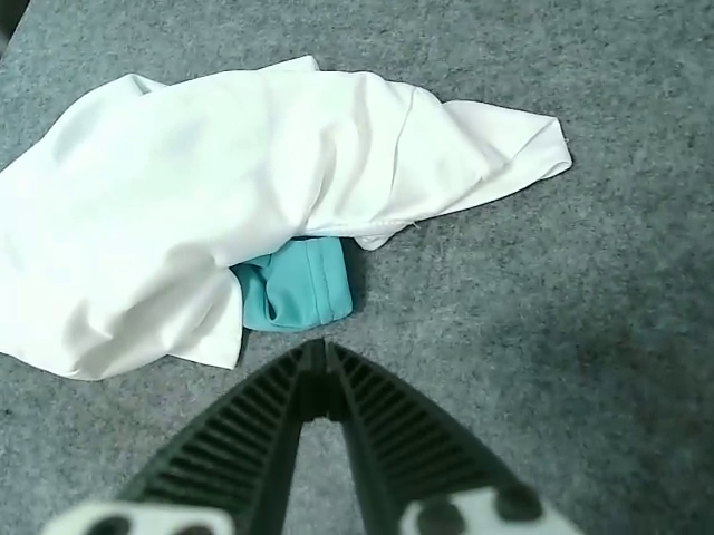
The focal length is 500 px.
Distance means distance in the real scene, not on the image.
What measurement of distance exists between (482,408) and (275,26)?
0.881 ft

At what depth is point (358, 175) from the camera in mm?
251

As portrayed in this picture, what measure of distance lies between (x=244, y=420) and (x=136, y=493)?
0.077 feet

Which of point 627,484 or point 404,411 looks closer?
point 404,411

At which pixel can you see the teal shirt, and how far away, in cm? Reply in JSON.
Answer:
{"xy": [296, 284], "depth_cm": 25.3}

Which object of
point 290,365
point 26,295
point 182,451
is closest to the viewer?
point 182,451

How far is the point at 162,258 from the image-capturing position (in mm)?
225

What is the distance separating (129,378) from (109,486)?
56 millimetres

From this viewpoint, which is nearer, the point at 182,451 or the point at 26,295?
the point at 182,451

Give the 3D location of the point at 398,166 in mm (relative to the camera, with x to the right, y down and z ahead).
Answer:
(22, -50, 248)

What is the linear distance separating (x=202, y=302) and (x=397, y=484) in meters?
0.189

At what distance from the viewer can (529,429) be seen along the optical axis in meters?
0.222

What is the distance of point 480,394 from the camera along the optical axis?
9.10 inches

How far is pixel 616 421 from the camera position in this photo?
21.4 centimetres

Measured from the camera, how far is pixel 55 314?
0.745 ft

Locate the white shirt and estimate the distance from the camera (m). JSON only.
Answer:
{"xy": [202, 190], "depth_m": 0.244}

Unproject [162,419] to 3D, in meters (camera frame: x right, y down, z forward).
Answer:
(-0.102, 0.080, 0.268)

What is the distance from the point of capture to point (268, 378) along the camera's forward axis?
0.377 ft

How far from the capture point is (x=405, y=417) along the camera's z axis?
0.101 metres
